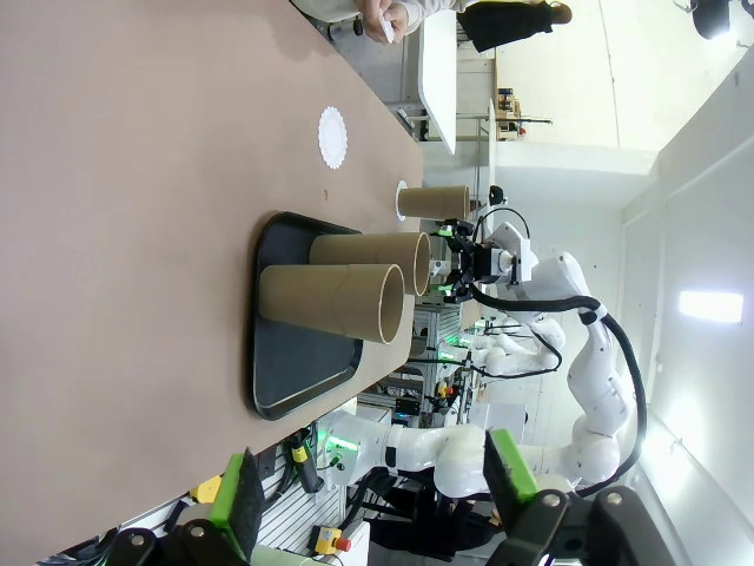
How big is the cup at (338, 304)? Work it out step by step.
Real span ≈ 16.8 cm
Edge pixels: (258, 304), (402, 304)
Apparent span = 402 - 258 = 144 px
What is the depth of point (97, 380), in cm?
28.6
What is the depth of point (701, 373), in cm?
250.8
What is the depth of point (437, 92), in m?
1.300
